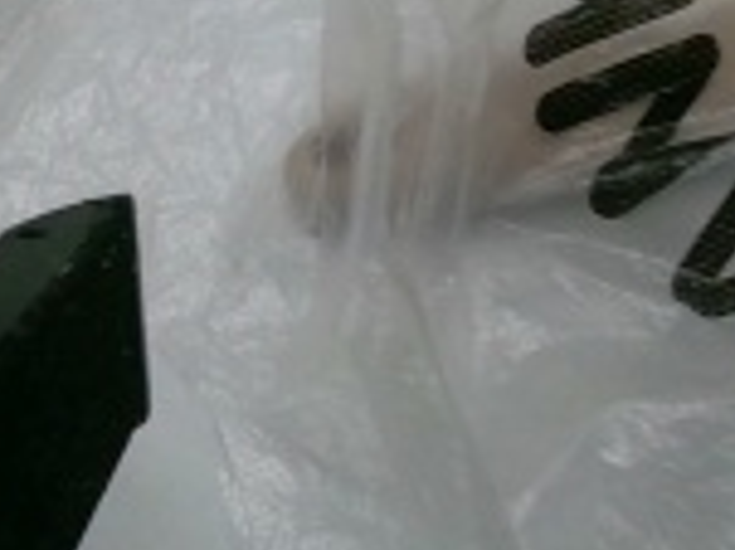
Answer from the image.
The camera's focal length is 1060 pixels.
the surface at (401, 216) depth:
16.1 centimeters
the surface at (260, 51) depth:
17.9 centimeters
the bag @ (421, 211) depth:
16.1 centimeters
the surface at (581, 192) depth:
15.8 centimeters
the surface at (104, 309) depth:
9.2 centimeters
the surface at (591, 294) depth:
15.2 centimeters
